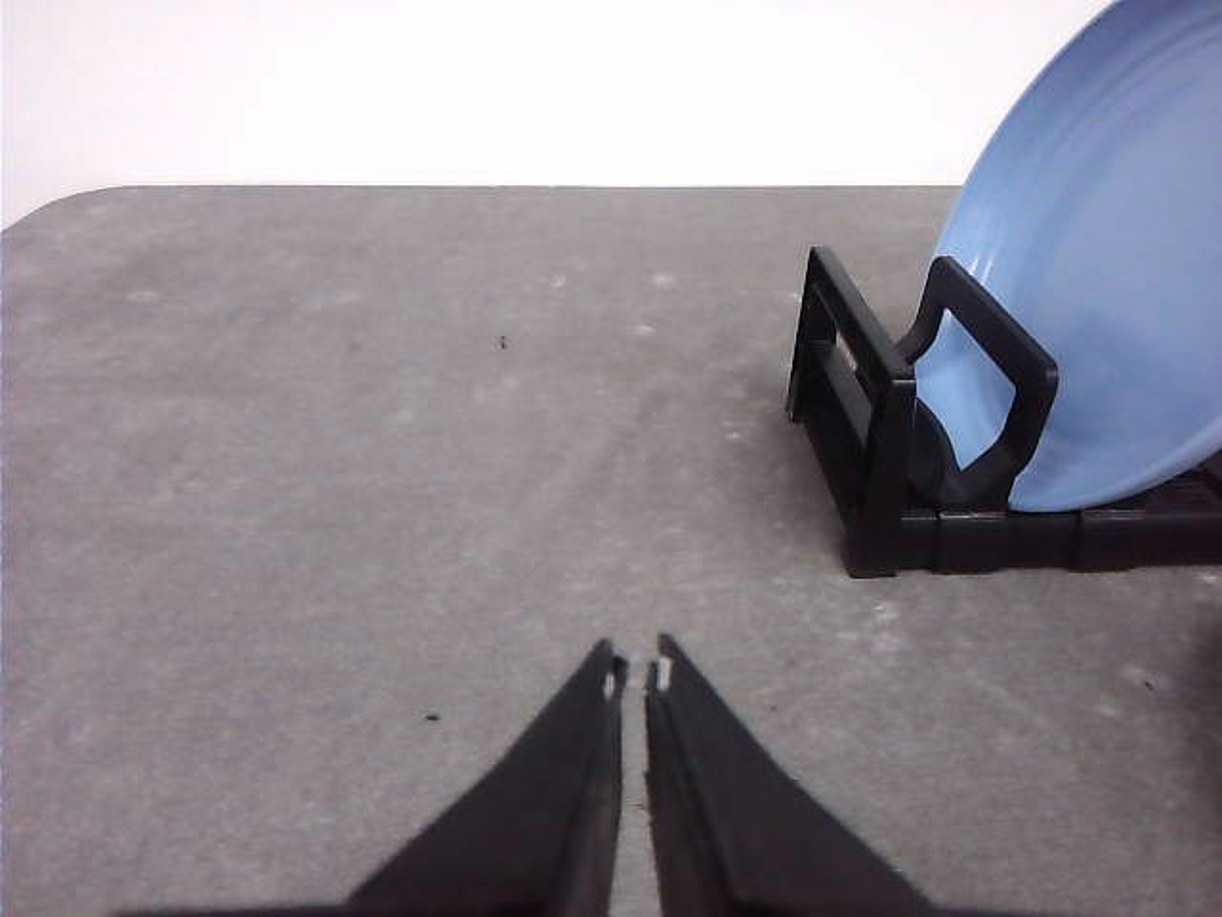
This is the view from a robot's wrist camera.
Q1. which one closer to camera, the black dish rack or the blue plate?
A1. The black dish rack.

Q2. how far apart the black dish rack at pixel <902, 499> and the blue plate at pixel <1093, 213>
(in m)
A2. 0.152 m.

